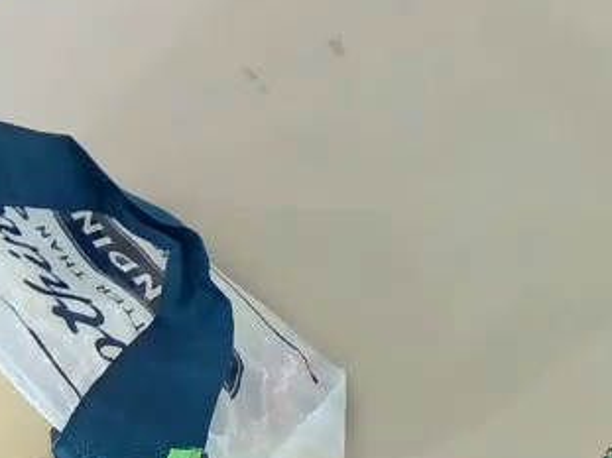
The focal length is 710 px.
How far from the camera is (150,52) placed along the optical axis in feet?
1.506

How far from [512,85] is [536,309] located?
14.9 cm

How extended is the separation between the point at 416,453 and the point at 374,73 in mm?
251

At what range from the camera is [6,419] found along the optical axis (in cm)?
46.3

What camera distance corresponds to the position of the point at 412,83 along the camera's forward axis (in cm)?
45.1

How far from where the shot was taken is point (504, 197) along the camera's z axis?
44.8 centimetres

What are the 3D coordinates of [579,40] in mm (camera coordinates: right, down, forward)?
(182, -130, 445)

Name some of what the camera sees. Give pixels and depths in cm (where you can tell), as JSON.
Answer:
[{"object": "flat brown packet", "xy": [12, 445], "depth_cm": 46.3}, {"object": "navy strap", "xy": [172, 374]}]

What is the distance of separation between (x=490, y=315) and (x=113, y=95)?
0.289m

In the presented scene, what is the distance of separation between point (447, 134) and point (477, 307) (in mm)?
114

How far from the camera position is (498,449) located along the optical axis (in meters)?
0.449

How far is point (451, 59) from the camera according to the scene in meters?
0.449

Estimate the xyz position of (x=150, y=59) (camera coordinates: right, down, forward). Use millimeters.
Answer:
(-105, -111, 459)

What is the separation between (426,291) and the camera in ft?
1.479

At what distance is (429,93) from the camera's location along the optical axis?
0.450 meters
